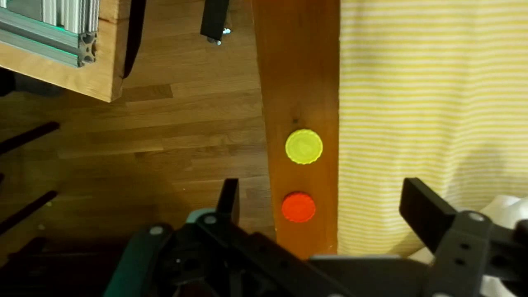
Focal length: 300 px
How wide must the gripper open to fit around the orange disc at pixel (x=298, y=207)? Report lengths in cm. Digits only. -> 3.3
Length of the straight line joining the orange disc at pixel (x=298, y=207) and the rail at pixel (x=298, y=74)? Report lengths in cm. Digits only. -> 12.7
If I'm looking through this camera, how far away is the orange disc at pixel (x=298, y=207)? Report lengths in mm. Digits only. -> 292
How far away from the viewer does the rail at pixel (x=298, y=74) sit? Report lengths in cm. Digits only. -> 24.0
